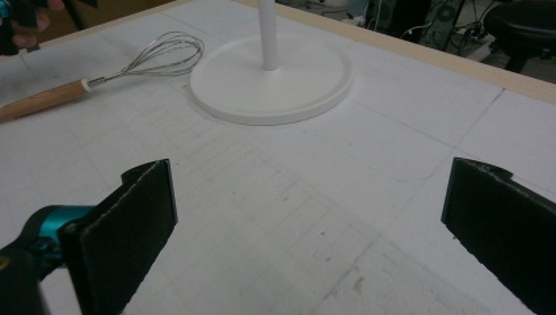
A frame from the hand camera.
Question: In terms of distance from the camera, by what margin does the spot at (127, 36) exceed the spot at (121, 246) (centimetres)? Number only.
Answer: 44.0

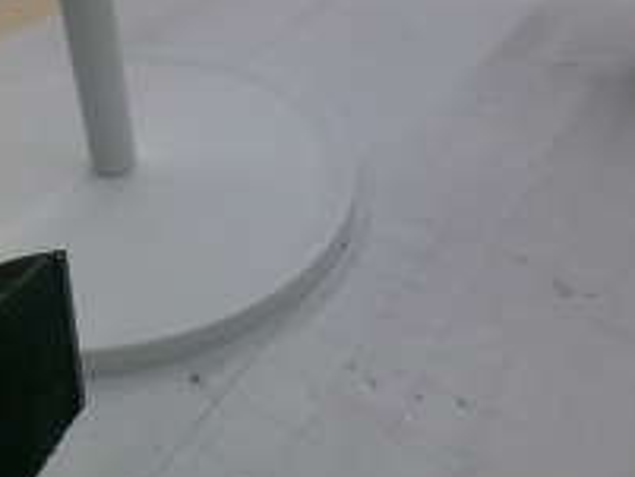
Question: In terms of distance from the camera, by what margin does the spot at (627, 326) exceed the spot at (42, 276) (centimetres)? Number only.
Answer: 16.7

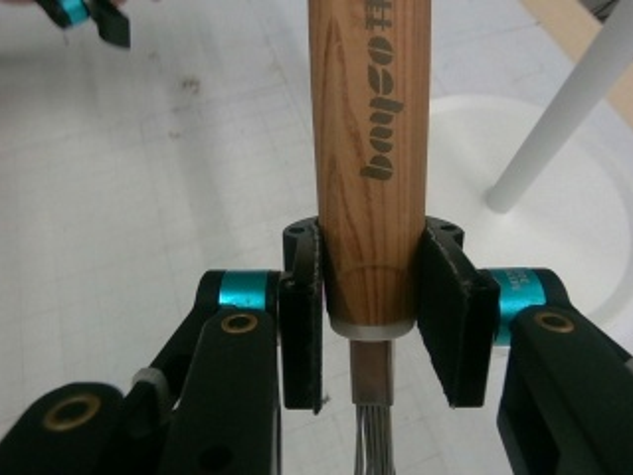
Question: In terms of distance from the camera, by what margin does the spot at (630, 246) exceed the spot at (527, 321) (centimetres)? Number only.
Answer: 22.2

